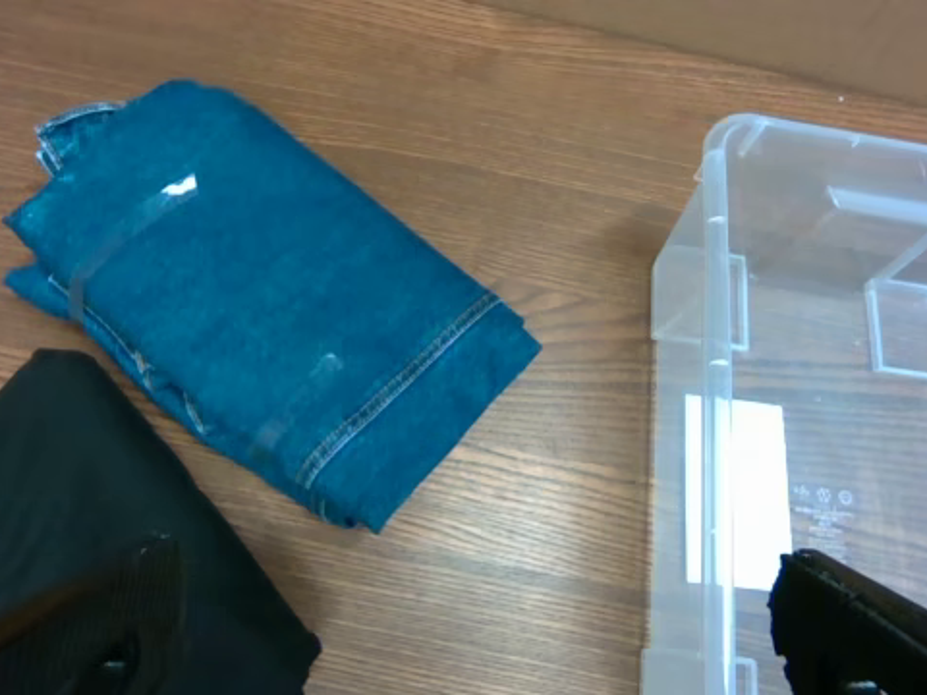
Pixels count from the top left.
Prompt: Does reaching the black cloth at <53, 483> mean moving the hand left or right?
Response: left

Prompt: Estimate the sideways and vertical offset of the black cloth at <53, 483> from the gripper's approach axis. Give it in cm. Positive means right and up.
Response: [-23.1, -13.9]

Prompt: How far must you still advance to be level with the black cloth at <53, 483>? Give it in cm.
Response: 19.6

